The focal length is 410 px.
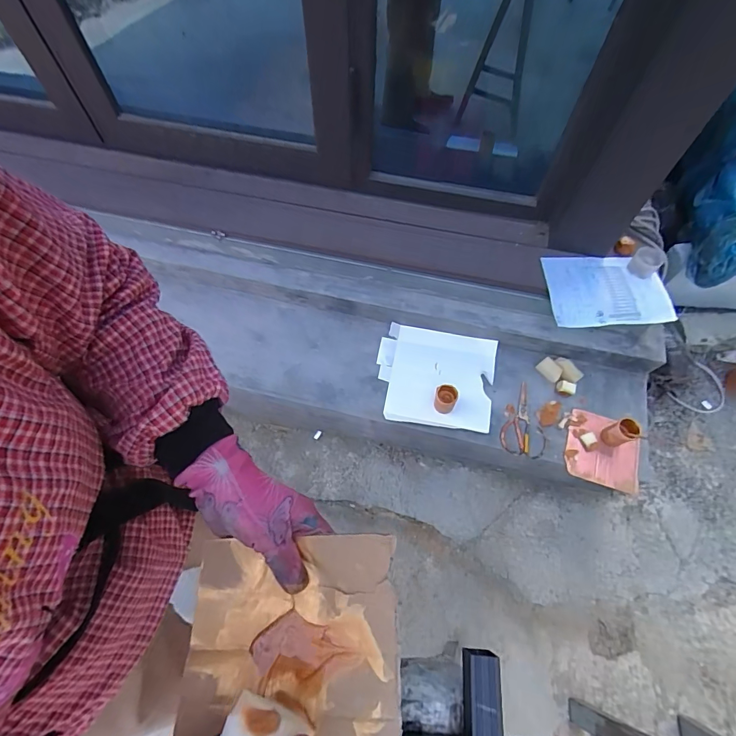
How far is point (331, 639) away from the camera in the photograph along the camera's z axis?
0.303 metres

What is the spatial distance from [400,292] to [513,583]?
845mm

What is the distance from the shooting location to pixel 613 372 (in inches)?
43.06

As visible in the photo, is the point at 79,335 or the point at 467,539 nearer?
the point at 79,335

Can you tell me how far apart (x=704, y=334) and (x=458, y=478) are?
916mm

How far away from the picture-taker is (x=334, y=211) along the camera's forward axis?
112.8 cm

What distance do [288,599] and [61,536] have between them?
0.533 ft

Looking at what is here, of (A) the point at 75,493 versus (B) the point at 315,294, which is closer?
(A) the point at 75,493

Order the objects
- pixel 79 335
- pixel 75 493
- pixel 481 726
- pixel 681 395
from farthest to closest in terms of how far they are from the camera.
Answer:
pixel 681 395
pixel 481 726
pixel 79 335
pixel 75 493

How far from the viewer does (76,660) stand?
1.048ft

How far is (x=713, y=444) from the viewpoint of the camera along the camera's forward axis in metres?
1.207

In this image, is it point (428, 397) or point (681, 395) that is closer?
point (428, 397)

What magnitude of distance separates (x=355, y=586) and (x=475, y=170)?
53.39 inches

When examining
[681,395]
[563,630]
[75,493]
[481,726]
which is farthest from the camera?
[681,395]

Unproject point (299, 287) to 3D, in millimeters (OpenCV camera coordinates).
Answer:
(-187, -221, 1116)

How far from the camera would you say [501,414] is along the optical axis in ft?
3.492

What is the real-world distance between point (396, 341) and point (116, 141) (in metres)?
0.971

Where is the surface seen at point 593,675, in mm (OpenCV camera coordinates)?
(562, 766, 1015)

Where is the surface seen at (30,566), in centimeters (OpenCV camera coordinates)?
(-18.1, 10.7, 21.8)

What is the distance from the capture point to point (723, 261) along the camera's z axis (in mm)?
1106

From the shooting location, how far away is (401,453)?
1220 millimetres

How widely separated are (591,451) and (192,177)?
4.254ft

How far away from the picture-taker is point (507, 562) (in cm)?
110.9
